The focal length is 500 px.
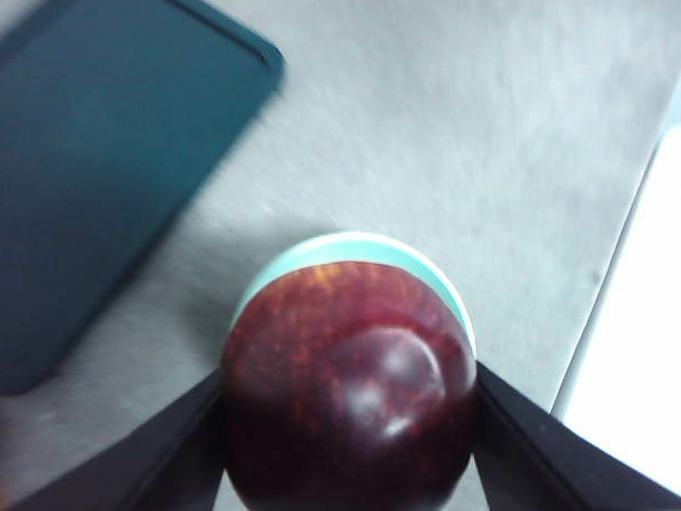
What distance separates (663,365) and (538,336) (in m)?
0.09

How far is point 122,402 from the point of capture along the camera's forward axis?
27.4 centimetres

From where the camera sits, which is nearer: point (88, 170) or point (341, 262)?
point (341, 262)

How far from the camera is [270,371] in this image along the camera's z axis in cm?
9.2

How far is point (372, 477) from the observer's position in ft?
0.28

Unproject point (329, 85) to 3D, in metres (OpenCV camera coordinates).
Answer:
(-0.007, -0.119, 0.355)

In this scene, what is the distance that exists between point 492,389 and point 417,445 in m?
0.02

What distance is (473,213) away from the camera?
0.34m

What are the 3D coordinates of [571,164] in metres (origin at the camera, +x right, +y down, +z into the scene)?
(0.167, -0.066, 0.365)

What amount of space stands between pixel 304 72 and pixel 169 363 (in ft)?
0.70

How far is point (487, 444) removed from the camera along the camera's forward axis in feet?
0.33

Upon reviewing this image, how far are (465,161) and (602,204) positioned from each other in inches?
4.07

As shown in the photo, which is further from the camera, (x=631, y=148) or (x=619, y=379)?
(x=631, y=148)

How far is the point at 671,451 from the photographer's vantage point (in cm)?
31.1

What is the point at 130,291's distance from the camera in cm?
29.2

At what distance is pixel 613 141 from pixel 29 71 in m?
0.40

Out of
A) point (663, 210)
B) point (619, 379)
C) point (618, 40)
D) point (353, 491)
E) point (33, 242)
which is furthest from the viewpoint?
point (618, 40)

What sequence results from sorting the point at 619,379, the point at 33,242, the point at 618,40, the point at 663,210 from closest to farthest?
the point at 33,242 → the point at 619,379 → the point at 663,210 → the point at 618,40

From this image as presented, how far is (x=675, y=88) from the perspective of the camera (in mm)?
403

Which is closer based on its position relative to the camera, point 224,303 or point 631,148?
point 224,303

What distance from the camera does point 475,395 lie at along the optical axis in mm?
102

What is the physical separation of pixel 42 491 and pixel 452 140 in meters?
0.33

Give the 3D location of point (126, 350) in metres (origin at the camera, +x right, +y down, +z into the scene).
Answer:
(-0.118, 0.052, 0.283)
